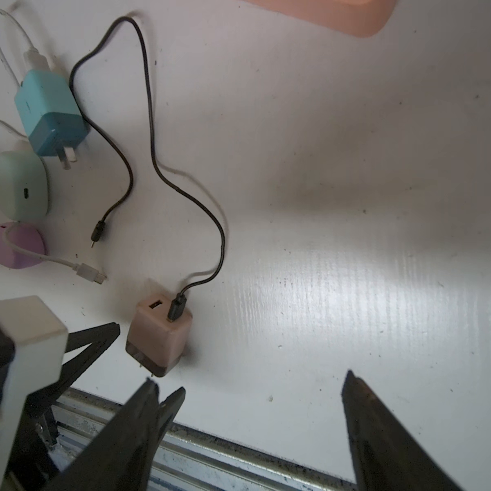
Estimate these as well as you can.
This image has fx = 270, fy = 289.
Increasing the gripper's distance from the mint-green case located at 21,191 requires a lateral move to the right.
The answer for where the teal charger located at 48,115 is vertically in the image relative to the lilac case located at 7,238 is up.
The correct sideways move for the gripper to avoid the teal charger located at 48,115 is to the right.
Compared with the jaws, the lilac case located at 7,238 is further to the left in the image.
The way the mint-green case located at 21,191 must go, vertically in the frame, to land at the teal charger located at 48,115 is up.
